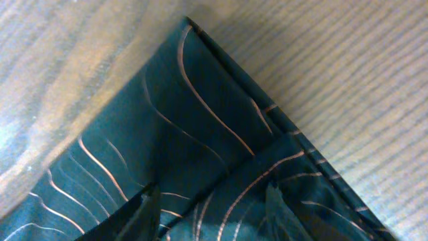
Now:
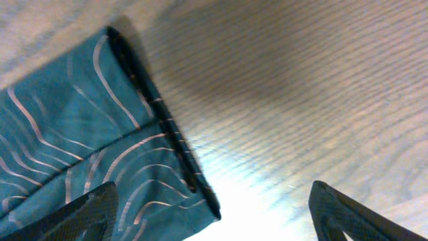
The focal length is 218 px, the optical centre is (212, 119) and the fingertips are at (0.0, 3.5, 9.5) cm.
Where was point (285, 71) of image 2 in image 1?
out of view
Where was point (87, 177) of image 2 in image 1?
[195, 240]
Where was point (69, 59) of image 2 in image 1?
[144, 78]
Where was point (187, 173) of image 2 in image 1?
[349, 211]
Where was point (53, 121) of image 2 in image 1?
[136, 171]
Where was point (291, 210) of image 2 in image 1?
out of view
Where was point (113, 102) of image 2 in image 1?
[214, 122]
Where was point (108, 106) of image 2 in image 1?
[206, 131]
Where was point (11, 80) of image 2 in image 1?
[79, 129]
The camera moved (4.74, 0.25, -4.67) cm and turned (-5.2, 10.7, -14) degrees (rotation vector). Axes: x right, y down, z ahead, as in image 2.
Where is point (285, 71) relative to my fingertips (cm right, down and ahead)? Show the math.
In image 1: out of view, so can't triangulate
Estimated depth ≈ 14.6 cm
Right of the camera = (x − centre x) × depth / focal length = (285 − 212) × 14.6 / 218 = 4.9 cm
Down from the camera = (y − centre y) × depth / focal length = (71 − 119) × 14.6 / 218 = -3.2 cm
From the fingertips = (right, down, depth) − fingertips = (4.9, -3.2, 14.6) − (0.0, 3.5, 9.5) = (4.9, -6.7, 5.1) cm
Is that point where the fingertips would close? no
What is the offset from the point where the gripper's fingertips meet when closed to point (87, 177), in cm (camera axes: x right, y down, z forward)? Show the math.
In image 1: (195, 240)
Lens distortion: small
Corrected for the turn = (195, 240) rotated by (5.2, -10.7, 14) degrees = (128, 208)
Shift in x = 128 − 87 = 41 px
Pixels from centre = 128 − 212 = -84 px
Depth = (focal length × move right − pixels from centre × move ahead) / shift = (218 × 4.74 − (-84) × (-4.67)) / 41 = (1033.32 − 392.28) / 41 = 641.04 / 41 = 15.6 cm
Right of the camera = (x − centre x) × depth / focal length = (87 − 212) × 15.6 / 218 = -8.9 cm
Down from the camera = (y − centre y) × depth / focal length = (177 − 119) × 15.6 / 218 = 4.2 cm
From the fingertips = (right, down, depth) − fingertips = (-8.9, 4.2, 15.6) − (0.0, 3.5, 9.5) = (-8.9, 0.7, 6.1) cm
Is that point where the fingertips would close? no
